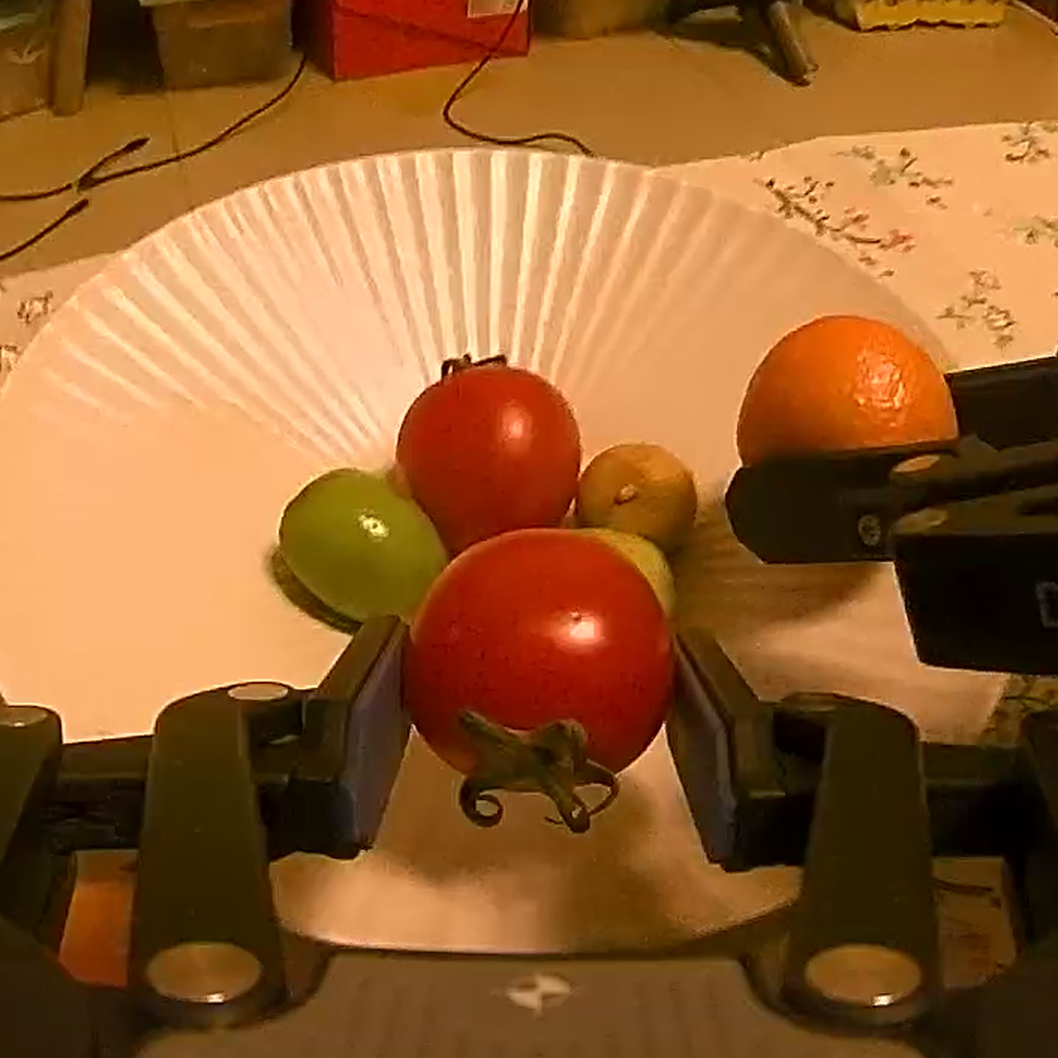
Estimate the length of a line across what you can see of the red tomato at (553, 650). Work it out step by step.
Real size ≈ 3.3 cm
Edges: (407, 652), (670, 649)
Size in pixels = sqrt((670 - 407)^2 + (652 - 649)^2) = 263 px
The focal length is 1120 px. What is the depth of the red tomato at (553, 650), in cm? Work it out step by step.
Distance = focal length * real size / size in pixels = 1120 * 3.3 / 263 = 14.1 cm
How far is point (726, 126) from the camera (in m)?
1.12
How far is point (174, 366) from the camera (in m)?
0.24
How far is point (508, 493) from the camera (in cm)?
22.3
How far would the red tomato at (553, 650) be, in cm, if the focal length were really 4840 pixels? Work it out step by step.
Distance = focal length * real size / size in pixels = 4840 * 3.3 / 263 = 60.7 cm
